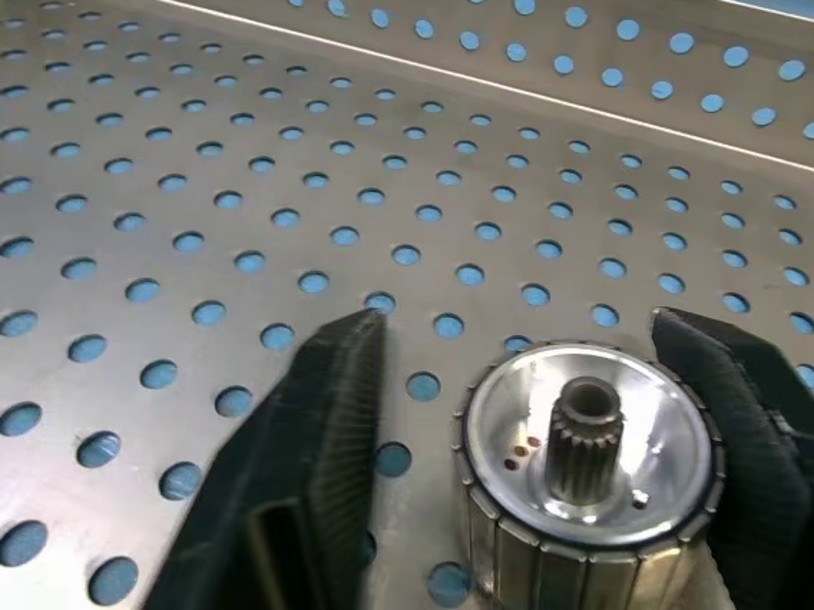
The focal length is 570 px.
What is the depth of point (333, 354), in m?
0.088
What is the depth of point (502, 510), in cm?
7.1
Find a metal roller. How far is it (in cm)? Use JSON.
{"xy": [588, 446], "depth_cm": 6.9}
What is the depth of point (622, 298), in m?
0.128
